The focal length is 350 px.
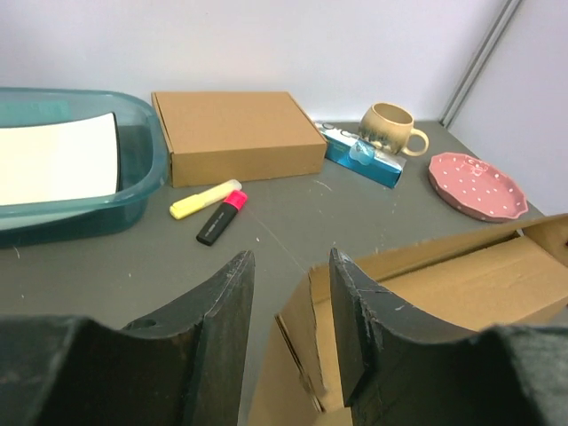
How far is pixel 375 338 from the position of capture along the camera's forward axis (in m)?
0.067

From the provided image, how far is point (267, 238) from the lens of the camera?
492 millimetres

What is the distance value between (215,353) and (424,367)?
1.81 inches

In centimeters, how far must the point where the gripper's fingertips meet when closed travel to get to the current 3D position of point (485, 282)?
18.8

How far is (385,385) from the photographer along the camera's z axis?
0.058 metres

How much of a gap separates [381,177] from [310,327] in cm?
50.5

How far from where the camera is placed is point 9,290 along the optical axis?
36.4cm

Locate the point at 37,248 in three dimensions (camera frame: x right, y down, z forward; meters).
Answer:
(-0.296, 0.042, 0.405)

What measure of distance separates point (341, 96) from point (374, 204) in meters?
0.309

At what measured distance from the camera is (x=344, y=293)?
0.330 ft

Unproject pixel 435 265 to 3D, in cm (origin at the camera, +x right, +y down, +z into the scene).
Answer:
(11.3, 4.0, 26.5)

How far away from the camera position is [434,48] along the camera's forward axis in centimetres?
77.6

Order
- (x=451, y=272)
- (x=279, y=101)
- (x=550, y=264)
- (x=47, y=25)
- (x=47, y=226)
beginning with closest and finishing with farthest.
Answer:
1. (x=451, y=272)
2. (x=550, y=264)
3. (x=47, y=226)
4. (x=47, y=25)
5. (x=279, y=101)

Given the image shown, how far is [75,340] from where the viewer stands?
0.112ft

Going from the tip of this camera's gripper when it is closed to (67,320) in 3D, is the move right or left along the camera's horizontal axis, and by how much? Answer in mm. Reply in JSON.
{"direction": "left", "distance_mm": 23}

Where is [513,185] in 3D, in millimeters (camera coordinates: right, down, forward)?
(456, -58, 695)

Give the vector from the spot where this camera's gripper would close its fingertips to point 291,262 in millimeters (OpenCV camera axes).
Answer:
(3, 46, 321)

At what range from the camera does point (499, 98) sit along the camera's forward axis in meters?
0.803

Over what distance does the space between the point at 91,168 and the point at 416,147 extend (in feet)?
1.991

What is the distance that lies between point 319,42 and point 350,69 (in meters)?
0.103

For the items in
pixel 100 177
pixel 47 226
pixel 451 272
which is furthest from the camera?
pixel 100 177

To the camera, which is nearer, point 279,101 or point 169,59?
point 169,59

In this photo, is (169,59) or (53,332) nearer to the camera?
(53,332)

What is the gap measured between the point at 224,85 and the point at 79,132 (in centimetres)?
27.4

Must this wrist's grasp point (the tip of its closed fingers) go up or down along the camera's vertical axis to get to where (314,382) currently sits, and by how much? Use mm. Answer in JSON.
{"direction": "down", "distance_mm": 65}

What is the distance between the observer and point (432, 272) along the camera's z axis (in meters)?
0.259

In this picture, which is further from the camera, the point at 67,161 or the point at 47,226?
the point at 67,161
